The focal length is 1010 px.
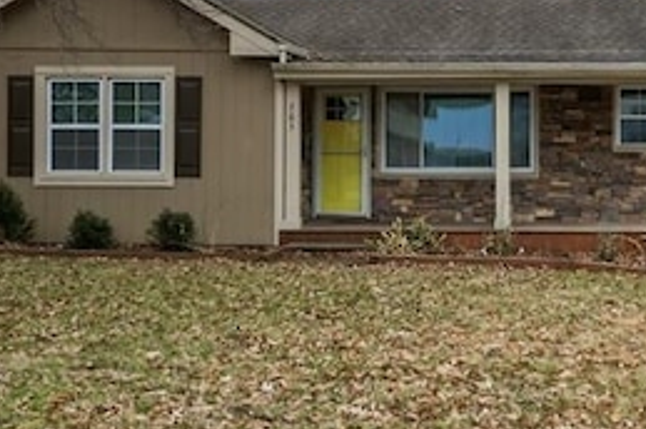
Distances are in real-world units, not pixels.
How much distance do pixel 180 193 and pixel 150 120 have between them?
997mm

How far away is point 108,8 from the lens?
43.0 ft

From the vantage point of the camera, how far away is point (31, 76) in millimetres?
13398

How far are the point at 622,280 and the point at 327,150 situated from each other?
17.2ft

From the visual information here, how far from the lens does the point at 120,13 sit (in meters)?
13.1

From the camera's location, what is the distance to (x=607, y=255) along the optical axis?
12.0 m

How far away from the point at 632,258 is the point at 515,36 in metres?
3.73

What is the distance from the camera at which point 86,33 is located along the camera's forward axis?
1298 centimetres

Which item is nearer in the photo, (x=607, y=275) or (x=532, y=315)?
(x=532, y=315)

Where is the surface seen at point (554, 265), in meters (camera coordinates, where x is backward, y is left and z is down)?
(-11.71, -2.72, 0.61)

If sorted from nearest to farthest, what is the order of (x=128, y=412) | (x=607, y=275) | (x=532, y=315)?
(x=128, y=412)
(x=532, y=315)
(x=607, y=275)

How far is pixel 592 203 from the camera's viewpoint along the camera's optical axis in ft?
45.8

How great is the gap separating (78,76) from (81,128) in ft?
2.18

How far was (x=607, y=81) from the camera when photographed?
13.2 m

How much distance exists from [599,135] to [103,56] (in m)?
6.73

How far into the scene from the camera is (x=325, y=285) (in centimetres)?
1014

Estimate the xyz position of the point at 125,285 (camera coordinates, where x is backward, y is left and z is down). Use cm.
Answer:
(-1021, 185, 67)

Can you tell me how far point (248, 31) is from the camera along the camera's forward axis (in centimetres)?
1268

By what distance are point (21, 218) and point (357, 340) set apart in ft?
23.3

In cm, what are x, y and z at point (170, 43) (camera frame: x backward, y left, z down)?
(-1302, 187, -215)

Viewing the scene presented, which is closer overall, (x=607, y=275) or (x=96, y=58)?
(x=607, y=275)

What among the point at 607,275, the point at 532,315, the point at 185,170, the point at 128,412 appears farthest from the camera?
the point at 185,170
